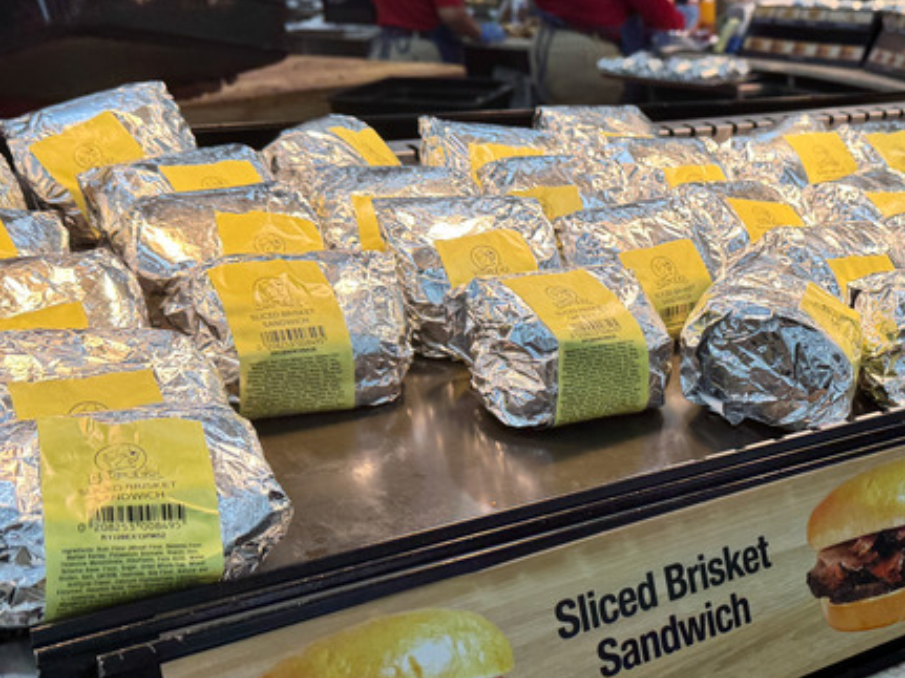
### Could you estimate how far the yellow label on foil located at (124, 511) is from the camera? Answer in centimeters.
52.8

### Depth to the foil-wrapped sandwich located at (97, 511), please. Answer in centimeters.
52.6

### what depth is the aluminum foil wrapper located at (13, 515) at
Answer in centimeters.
51.6

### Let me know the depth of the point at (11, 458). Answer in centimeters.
53.3

